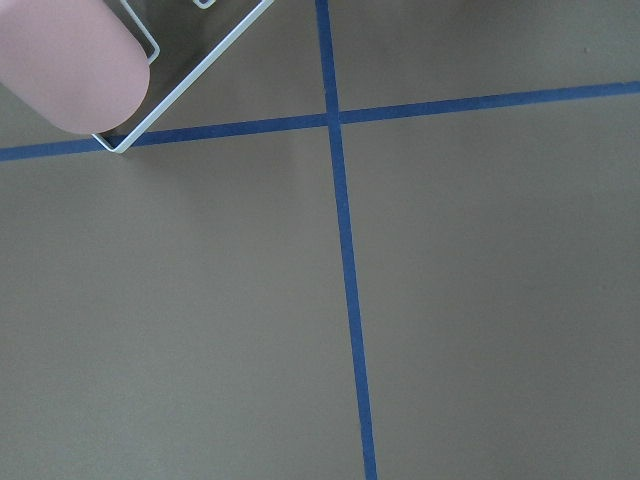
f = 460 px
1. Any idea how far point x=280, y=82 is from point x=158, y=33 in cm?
about 10.1 cm
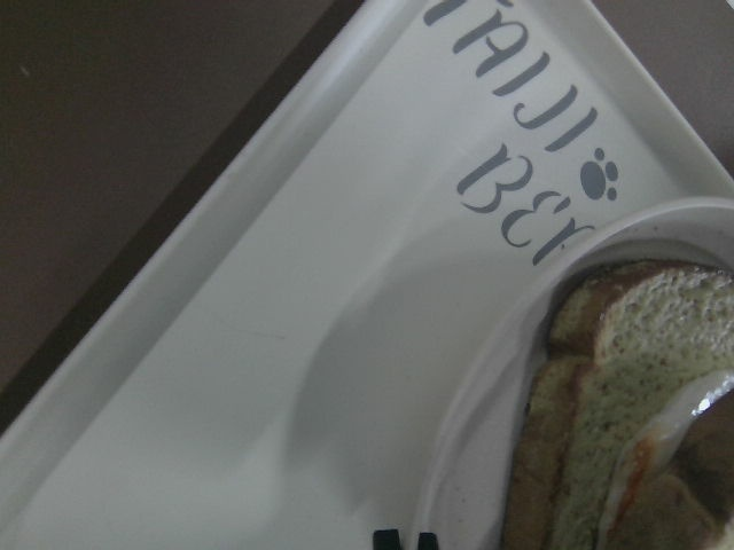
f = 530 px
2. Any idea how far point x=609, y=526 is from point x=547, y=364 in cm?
about 5.1 cm
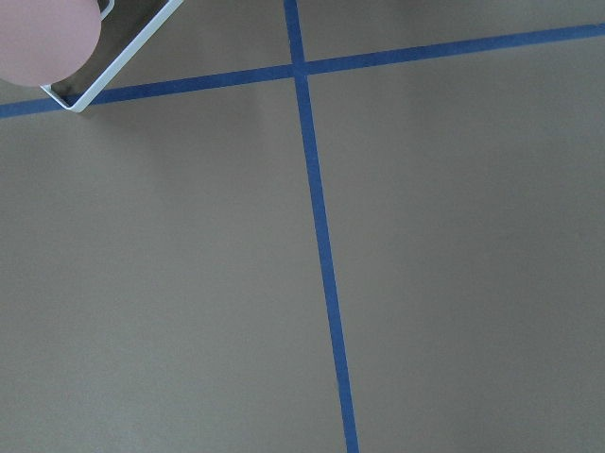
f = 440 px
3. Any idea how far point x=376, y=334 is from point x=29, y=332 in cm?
about 28.0 cm
